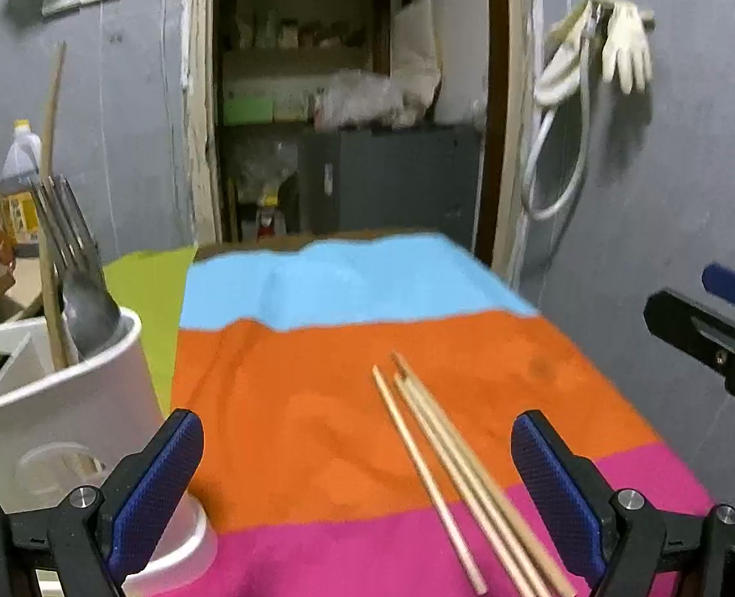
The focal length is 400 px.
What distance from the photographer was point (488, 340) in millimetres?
343

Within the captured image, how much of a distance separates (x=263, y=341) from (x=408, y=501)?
0.601ft

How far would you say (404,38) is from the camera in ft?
4.86

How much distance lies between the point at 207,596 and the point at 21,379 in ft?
0.43

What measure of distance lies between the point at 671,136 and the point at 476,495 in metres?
0.76

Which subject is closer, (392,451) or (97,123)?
(392,451)

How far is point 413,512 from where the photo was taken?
195mm

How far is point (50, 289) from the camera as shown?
128 mm

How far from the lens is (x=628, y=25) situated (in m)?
0.50

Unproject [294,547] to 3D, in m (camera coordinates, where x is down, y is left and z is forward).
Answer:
(0.126, 0.036, 0.171)

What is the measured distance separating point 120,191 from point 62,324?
0.63 metres

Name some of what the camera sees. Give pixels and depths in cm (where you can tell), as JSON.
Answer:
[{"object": "white divided utensil holder", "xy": [0, 423]}, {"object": "cloth-covered table", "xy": [352, 287], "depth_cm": 41.1}]

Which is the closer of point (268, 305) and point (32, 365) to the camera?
point (32, 365)

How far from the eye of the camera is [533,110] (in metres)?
0.78

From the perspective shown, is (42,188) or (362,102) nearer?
(42,188)

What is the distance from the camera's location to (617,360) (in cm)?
77.9

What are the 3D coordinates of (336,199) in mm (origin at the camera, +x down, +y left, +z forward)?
(-295, 91, 1170)

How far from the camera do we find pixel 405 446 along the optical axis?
240 mm
